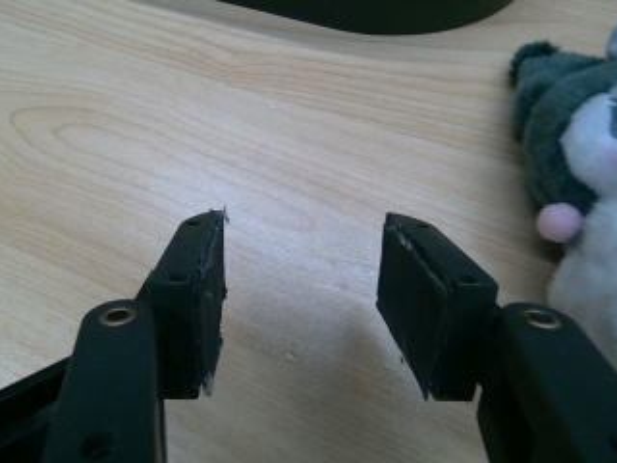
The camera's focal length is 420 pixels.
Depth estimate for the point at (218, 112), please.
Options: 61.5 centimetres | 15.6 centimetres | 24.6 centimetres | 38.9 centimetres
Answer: 15.6 centimetres
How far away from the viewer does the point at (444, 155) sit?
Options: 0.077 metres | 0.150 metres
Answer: 0.150 metres
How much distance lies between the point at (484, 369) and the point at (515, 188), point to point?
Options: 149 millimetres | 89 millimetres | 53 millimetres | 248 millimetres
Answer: 89 millimetres
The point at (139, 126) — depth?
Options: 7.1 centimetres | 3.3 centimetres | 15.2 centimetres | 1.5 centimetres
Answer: 15.2 centimetres
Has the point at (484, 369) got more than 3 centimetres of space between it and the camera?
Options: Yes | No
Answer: Yes
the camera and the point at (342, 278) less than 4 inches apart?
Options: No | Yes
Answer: No
